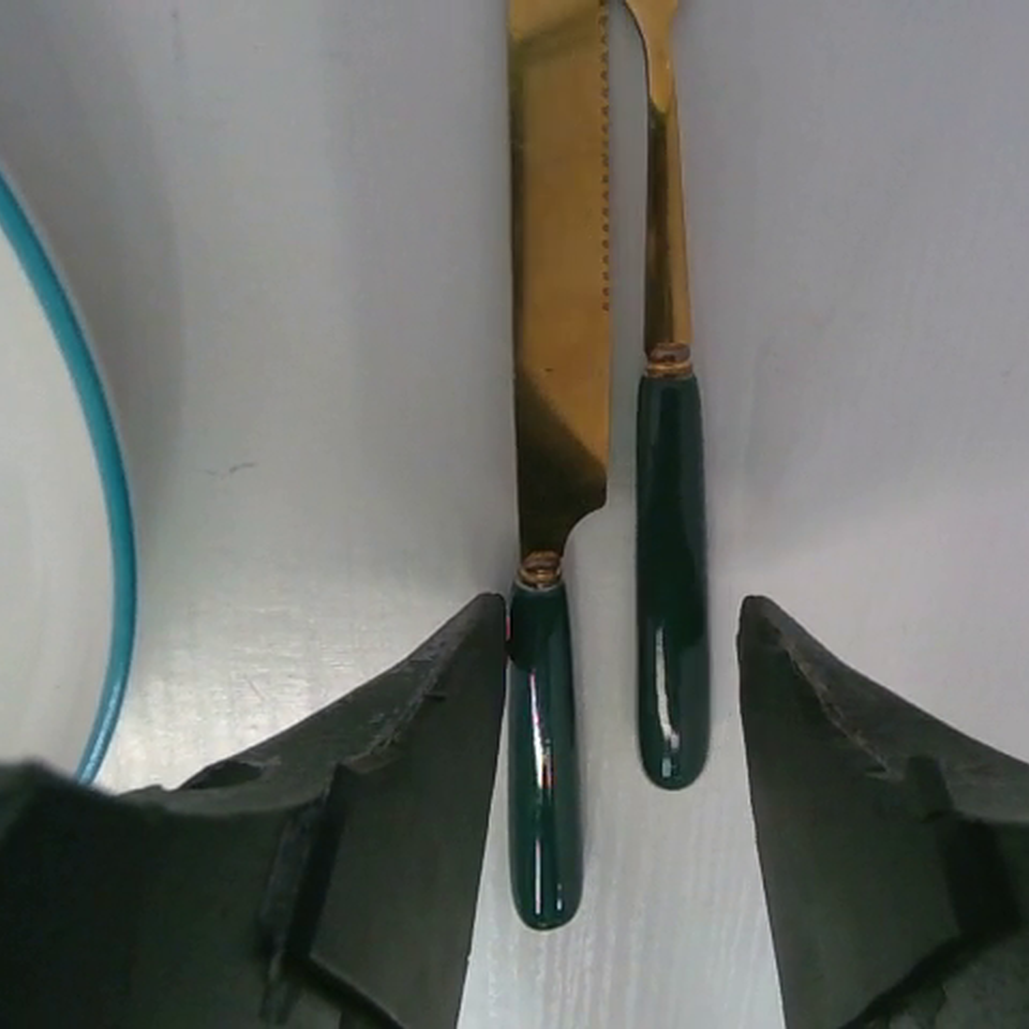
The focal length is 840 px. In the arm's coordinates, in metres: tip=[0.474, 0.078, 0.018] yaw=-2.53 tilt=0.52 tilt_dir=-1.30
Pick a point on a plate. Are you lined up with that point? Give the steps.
Plate: pixel (37, 552)
Where the gripper would land: (614, 589)
Gap right in the image: about -0.090 m
Gap up in the image: about 0.019 m
Image right, in the arm's axes = (cos(yaw), sin(yaw)) = (cos(-2.53), sin(-2.53)) = (-0.819, -0.574)
Image up, in the arm's axes = (-sin(yaw), cos(yaw)) = (0.574, -0.819)
Move = gap right * image right + gap up * image up = -0.090 * (-0.819, -0.574) + 0.019 * (0.574, -0.819) = (0.085, 0.036) m
Target = tip + move = (0.474, 0.078) + (0.085, 0.036) = (0.559, 0.114) m
Length of the move = sqrt(0.085^2 + 0.036^2) = 0.092 m
Lined up (within 0.02 m)? 0.092 >= 0.02, so no
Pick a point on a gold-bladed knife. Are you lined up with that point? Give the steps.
Gold-bladed knife: pixel (556, 37)
Where the gripper would land: (614, 589)
Gap right in the image: about -0.009 m
Gap up in the image: about 0.090 m
Image right, in the arm's axes = (cos(yaw), sin(yaw)) = (cos(-2.53), sin(-2.53)) = (-0.819, -0.574)
Image up, in the arm's axes = (-sin(yaw), cos(yaw)) = (0.574, -0.819)
Move = gap right * image right + gap up * image up = -0.009 * (-0.819, -0.574) + 0.090 * (0.574, -0.819) = (0.059, -0.069) m
Target = tip + move = (0.474, 0.078) + (0.059, -0.069) = (0.533, 0.009) m
Length of the move = sqrt(0.059^2 + (-0.069)^2) = 0.091 m
Lined up (within 0.02 m)? 0.091 >= 0.02, so no
